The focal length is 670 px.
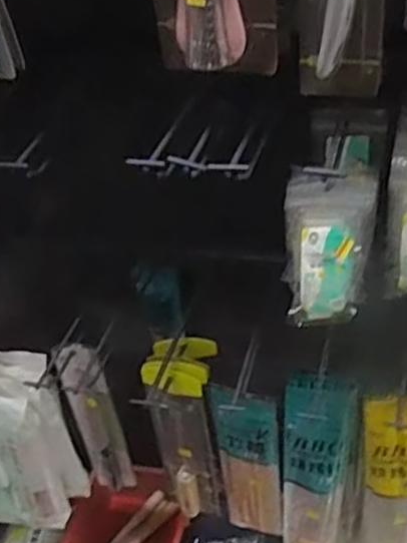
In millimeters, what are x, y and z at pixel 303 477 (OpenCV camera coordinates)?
(151, 313, 984)

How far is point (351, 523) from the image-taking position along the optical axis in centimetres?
111.6

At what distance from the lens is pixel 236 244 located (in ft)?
3.417

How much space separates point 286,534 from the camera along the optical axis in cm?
106.9

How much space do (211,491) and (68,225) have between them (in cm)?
59.5

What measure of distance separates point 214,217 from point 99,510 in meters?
0.813

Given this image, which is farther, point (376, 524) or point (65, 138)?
point (65, 138)

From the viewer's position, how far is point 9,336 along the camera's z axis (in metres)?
1.356

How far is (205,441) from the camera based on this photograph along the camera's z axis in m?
0.981

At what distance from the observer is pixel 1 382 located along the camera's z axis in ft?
3.228

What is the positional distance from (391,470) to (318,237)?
0.431m

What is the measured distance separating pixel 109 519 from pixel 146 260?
70.4 centimetres

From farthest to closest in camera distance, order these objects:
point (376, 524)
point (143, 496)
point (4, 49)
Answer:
point (143, 496) > point (376, 524) > point (4, 49)

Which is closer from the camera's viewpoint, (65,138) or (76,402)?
(76,402)

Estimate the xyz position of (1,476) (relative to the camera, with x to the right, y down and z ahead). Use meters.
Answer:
(-0.328, 0.335, 1.068)

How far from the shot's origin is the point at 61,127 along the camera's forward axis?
1232 millimetres

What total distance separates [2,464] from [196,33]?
75.8cm

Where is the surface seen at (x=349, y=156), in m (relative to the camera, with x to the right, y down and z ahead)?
(0.175, -0.134, 0.812)

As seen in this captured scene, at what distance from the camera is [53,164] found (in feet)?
4.097

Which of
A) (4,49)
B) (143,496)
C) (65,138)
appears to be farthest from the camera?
(143,496)

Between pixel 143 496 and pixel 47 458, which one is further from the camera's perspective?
pixel 143 496

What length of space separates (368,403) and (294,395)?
10.1 cm

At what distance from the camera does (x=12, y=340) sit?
1361mm
